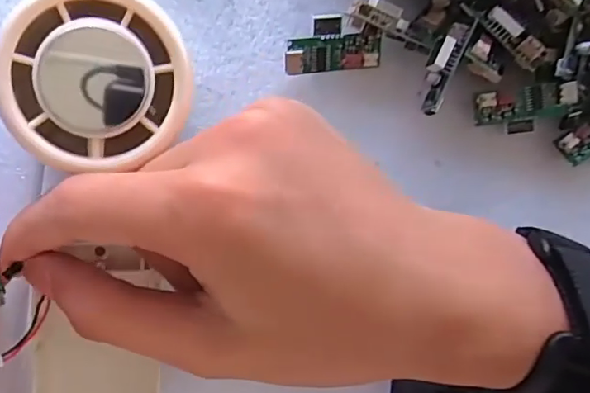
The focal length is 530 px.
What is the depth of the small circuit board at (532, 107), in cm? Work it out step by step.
Opposite edges: (474, 116), (579, 99)
Physical span: about 4.4 cm
Span in the image = sqrt((579 - 474)^2 + (116 - 99)^2) = 106 px
Depth = focal length * physical span / span in the image = 530 * 4.4 / 106 = 22.0 cm
